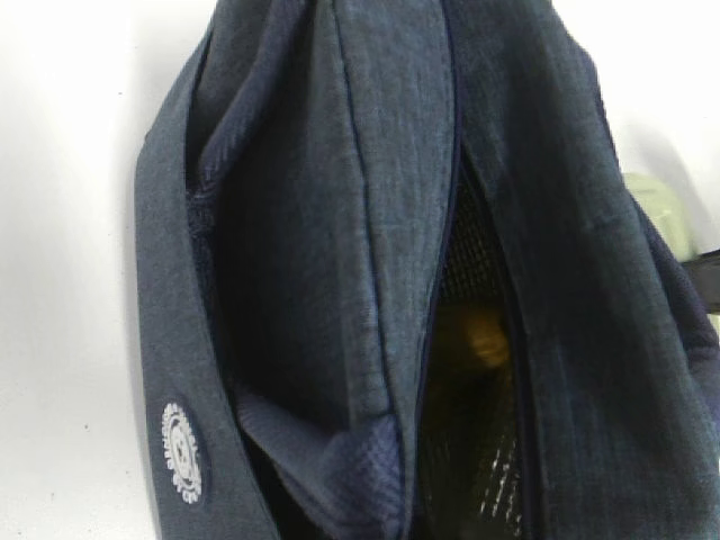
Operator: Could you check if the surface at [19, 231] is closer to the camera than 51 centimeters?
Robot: Yes
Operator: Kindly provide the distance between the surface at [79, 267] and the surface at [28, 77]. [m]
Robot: 0.085 meters
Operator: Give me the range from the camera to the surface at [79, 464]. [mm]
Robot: 216 millimeters
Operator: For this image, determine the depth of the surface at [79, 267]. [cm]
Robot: 23.0 centimeters
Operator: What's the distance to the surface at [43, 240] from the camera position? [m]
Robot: 0.227 meters
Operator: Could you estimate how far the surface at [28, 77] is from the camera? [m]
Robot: 0.237 meters
